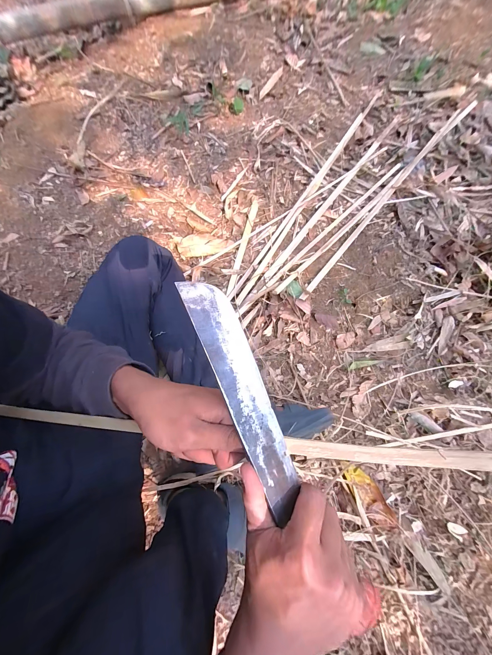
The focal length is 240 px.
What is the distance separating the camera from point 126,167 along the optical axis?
2.381ft

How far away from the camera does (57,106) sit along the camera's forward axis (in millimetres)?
789

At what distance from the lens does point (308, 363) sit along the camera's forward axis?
0.565 meters

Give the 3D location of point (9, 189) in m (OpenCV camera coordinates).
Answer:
(-0.673, -0.395, 0.693)

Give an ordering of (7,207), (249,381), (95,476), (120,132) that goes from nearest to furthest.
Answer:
(249,381) → (95,476) → (7,207) → (120,132)

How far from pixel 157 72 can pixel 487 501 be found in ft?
5.025

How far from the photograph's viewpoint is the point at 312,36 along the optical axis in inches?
33.93

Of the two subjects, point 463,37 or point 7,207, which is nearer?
point 7,207

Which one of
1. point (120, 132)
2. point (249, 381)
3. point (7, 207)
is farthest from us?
point (120, 132)

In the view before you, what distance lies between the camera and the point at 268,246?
2.054ft

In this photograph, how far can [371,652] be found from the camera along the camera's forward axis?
1.371ft

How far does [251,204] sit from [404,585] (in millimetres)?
862

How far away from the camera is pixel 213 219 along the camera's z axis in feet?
2.142

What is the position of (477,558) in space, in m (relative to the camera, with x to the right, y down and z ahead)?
(0.425, 0.425, 0.446)

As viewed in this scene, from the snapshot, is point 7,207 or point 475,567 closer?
point 475,567

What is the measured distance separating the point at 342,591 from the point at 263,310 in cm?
46.1

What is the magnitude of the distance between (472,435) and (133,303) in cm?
72.6

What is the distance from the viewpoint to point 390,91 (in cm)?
78.8

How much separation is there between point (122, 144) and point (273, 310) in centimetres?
72.5

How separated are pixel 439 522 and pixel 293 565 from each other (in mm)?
491

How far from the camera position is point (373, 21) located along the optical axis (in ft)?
2.900

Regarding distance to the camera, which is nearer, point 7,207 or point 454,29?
point 7,207

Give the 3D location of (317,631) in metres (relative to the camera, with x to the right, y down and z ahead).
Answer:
(0.051, 0.216, 0.172)
